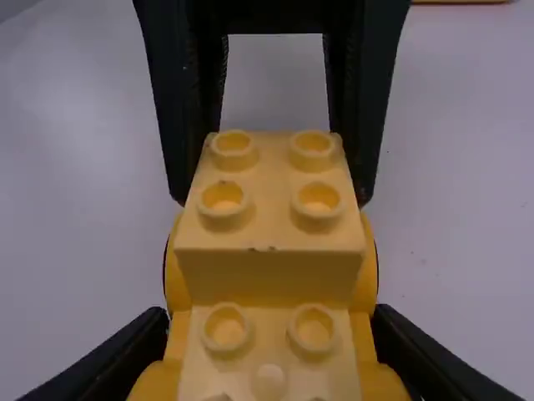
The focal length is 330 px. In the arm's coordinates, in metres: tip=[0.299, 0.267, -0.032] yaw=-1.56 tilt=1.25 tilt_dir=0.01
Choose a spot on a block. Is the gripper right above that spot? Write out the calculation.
Block: at (271, 188)
Spot straight below the gripper: (270, 324)
Error right in the picture ≈ 0.000 m
Error up in the picture ≈ 0.007 m
Picture right, in the arm's axes = (cos(yaw), sin(yaw)) = (cos(-1.56), sin(-1.56)) = (0.011, -1.000)
Picture up, in the arm's axes = (-sin(yaw), cos(yaw)) = (1.000, 0.011)
Move = error right × picture right + error up × picture up = 0.000 × (0.011, -1.000) + 0.007 × (1.000, 0.011) = (0.007, 0.000) m
New position = tip + move = (0.299, 0.267) + (0.007, 0.000) = (0.306, 0.267) m
Distance to move = √(0.007² + 0.000²) = 0.007 m
Lined up (within 0.02 m)? 0.007 < 0.02, so yes
